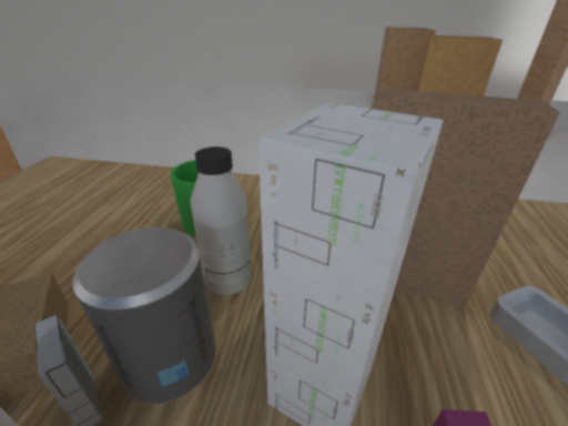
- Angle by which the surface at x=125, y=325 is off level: 90 deg
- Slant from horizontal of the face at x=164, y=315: 90 deg
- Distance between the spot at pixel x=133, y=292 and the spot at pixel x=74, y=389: 83 mm
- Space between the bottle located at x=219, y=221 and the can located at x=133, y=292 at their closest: 38 mm
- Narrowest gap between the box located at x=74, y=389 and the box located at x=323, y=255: 116 mm
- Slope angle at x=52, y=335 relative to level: 1 deg
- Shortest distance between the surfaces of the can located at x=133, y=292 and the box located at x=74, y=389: 17 mm
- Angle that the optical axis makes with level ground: 33 deg
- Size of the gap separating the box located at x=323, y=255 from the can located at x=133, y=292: 51 mm
